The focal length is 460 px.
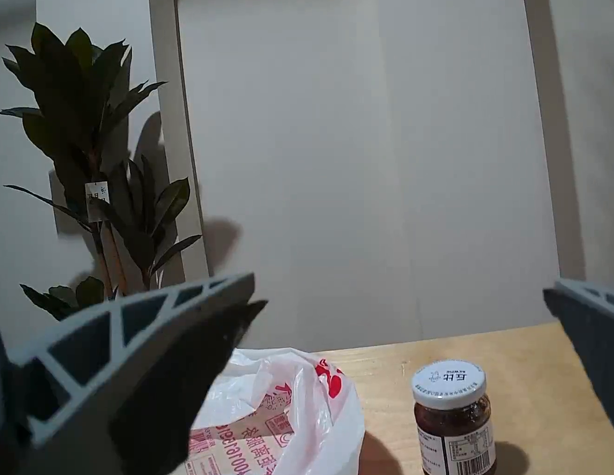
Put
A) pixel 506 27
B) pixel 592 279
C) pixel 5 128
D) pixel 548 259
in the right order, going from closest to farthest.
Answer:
pixel 506 27
pixel 548 259
pixel 592 279
pixel 5 128

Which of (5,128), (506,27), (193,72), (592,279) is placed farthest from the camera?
(5,128)

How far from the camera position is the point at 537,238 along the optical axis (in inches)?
55.41

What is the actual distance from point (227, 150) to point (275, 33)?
0.488 m

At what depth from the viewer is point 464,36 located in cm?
133.8

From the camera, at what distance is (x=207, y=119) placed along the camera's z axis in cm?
178.0

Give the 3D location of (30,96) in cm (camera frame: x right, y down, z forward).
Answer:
(-120.6, -57.0, 193.2)

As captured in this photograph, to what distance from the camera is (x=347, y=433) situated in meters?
0.330

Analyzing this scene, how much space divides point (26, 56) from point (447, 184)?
1.350 meters

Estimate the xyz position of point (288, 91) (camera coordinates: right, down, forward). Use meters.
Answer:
(-0.086, -0.543, 1.690)

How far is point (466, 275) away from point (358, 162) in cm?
57.2

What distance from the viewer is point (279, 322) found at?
1870mm

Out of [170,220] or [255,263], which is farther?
[255,263]

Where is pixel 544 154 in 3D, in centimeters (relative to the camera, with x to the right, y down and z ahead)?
(76.6, -25.3, 134.8)

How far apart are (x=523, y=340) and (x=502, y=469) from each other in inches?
9.08

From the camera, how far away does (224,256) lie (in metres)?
1.868

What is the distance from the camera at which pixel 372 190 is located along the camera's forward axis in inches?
66.45

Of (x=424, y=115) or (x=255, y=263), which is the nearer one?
(x=424, y=115)

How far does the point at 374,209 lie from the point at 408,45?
623mm

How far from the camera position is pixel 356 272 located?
1.761 metres

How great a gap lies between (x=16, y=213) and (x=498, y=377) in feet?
7.126

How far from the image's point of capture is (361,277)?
69.30 inches

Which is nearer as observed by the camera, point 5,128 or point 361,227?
point 361,227
